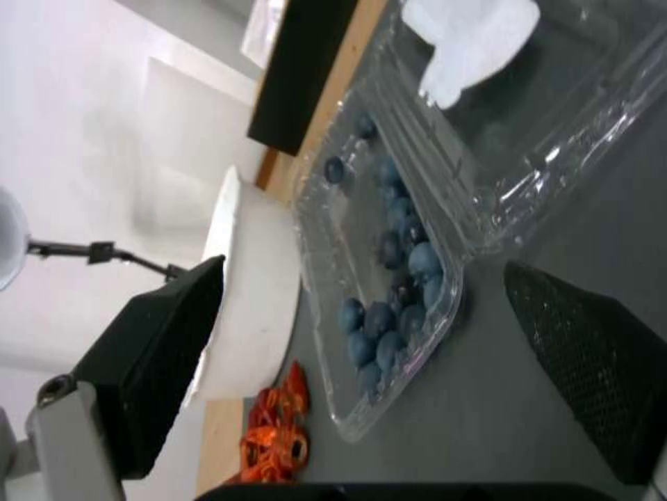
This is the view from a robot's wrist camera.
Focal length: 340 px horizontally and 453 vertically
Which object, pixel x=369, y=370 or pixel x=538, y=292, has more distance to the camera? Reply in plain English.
I'd go with pixel x=369, y=370.

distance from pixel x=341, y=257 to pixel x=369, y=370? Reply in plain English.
0.12 metres

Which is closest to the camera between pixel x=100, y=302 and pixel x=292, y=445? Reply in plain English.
Looks like pixel x=292, y=445.

